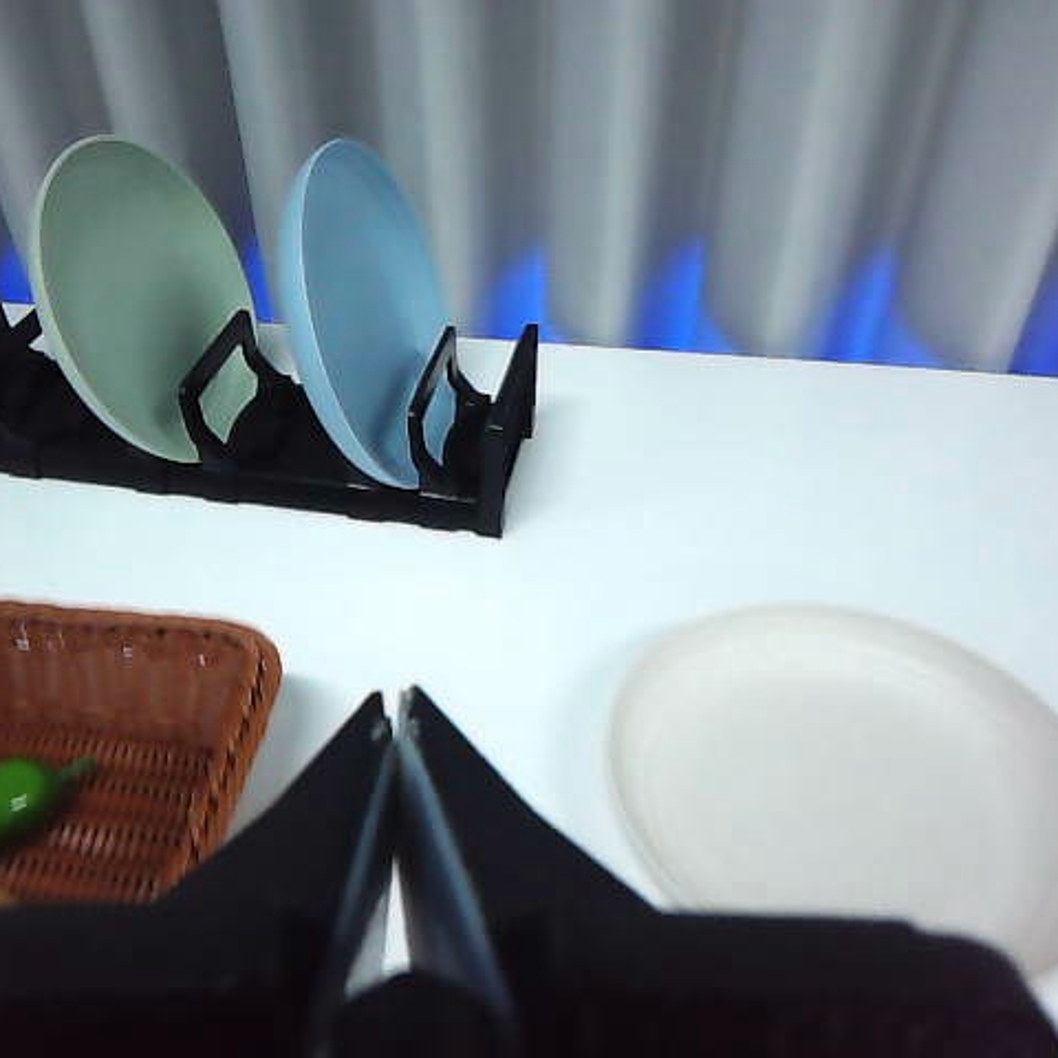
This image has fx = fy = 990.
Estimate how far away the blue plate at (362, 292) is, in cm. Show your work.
Physical span ≈ 19.4 cm
Edges: (323, 145), (408, 485)
Span in the image = √((408 - 323)² + (485 - 145)²) = 350 px
Depth = focal length × physical span / span in the image = 990 × 19.4 / 350 = 54.9 cm
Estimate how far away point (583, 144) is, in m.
0.68
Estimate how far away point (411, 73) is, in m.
0.68
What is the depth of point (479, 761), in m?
0.11
